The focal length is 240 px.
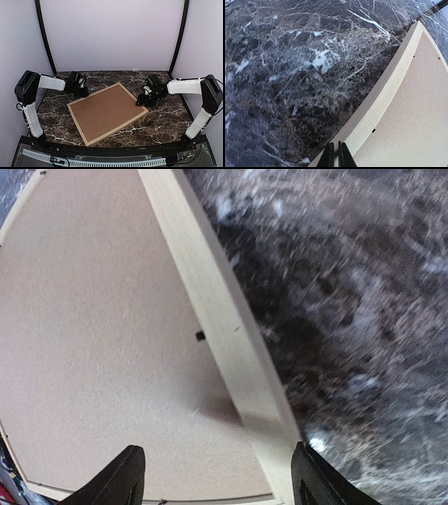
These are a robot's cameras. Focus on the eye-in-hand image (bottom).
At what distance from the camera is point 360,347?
0.10 m

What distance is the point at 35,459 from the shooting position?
0.764 feet

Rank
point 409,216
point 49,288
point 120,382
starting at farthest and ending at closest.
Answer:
1. point 49,288
2. point 120,382
3. point 409,216

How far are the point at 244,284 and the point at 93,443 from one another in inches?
6.95

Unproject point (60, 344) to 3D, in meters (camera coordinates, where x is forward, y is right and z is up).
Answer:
(0.173, -0.133, -0.006)

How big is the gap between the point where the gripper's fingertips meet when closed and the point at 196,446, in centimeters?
4.8

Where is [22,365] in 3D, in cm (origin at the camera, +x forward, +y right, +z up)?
(20.7, -22.1, -3.2)

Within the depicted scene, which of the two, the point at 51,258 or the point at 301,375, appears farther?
the point at 51,258

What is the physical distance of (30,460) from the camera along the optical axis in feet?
0.79

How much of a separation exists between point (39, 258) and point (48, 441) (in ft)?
0.64

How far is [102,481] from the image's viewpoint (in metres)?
0.06

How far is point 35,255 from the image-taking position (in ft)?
0.59

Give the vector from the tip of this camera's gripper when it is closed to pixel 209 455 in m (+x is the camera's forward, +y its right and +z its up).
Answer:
(0.042, -0.005, -0.021)

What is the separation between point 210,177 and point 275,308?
0.287ft

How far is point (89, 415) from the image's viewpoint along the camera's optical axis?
0.17 m

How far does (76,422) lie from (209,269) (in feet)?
0.57

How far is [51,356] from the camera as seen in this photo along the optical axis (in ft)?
0.59

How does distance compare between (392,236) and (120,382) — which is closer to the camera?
(392,236)

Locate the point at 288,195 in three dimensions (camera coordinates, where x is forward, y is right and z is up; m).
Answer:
(0.108, 0.038, 0.075)

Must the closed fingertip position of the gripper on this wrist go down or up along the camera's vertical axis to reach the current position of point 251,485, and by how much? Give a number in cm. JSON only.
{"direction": "down", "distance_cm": 4.0}

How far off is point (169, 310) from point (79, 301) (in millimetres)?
83

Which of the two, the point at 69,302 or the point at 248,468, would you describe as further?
the point at 69,302

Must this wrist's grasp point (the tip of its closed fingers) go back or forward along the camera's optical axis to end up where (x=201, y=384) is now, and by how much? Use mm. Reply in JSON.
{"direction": "forward", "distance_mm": 38}

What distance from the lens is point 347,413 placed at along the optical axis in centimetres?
11.1

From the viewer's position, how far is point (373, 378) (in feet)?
0.34

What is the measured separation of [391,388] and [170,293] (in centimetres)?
13.2

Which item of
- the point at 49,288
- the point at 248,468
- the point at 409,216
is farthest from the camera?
the point at 49,288
